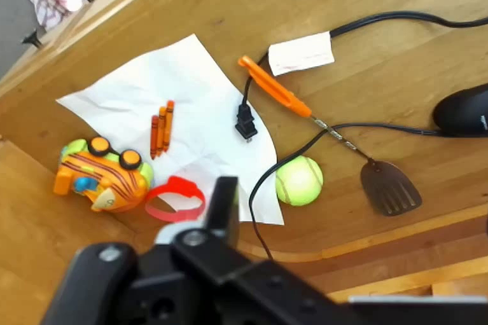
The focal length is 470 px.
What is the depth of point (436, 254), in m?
0.669
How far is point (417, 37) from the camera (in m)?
0.467
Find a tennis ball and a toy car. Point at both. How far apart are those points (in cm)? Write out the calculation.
Tennis ball: pixel (299, 180), depth ≈ 56.7 cm
Toy car: pixel (105, 176), depth ≈ 60.5 cm
Offset across the image ≈ 25.0 cm
Depth offset = 60.5 - 56.7 = 3.8 cm
Total distance = √(offset across the image² + depth offset²) = √(25.0² + 3.8²) = 25.3 cm
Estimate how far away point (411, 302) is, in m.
0.096
